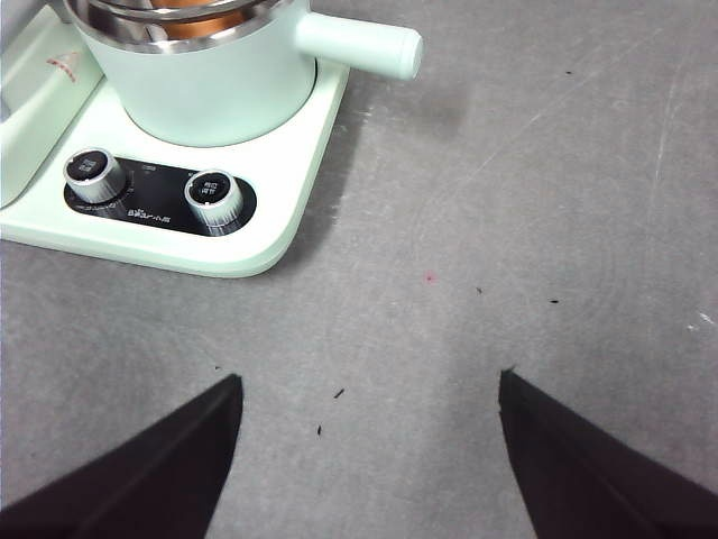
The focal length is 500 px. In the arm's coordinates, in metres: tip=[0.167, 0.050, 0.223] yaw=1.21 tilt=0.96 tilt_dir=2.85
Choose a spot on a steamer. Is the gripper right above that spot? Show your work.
Steamer: pixel (201, 91)
Going straight down, the gripper lands at: (399, 514)
Offset right in the image ≈ -0.116 m
Offset up in the image ≈ 0.229 m
Image right, in the arm's axes = (cos(yaw), sin(yaw)) = (cos(1.21), sin(1.21)) = (0.353, 0.936)
Image up, in the arm's axes = (-sin(yaw), cos(yaw)) = (-0.936, 0.353)
Move = offset right × image right + offset up × image up = -0.116 × (0.353, 0.936) + 0.229 × (-0.936, 0.353) = (-0.255, -0.028) m
New position = tip + move = (0.167, 0.050) + (-0.255, -0.028) = (-0.088, 0.022) m
Length of the move = √((-0.255)² + (-0.028)²) = 0.257 m
Lined up (within 0.02 m)? 0.257 ≥ 0.02, so no
